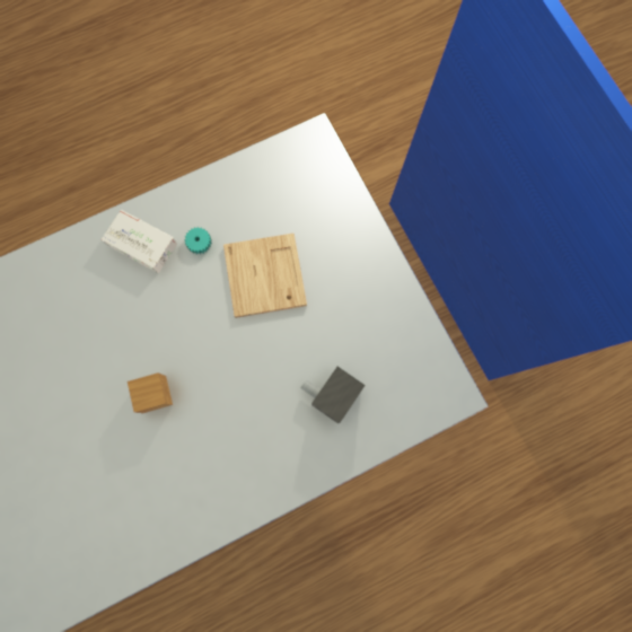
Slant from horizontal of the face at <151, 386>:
0 degrees
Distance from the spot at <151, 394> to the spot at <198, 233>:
29.6 centimetres
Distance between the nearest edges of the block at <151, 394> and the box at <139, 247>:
18.4 centimetres
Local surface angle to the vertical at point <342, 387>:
90 degrees
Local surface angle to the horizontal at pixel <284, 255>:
0 degrees
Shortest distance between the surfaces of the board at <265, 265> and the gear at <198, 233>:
2.3 centimetres
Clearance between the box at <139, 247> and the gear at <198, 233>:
1.6 centimetres
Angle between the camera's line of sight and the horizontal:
78 degrees
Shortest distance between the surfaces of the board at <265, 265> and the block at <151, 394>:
15.4 centimetres
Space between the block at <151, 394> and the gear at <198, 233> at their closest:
22.3 centimetres
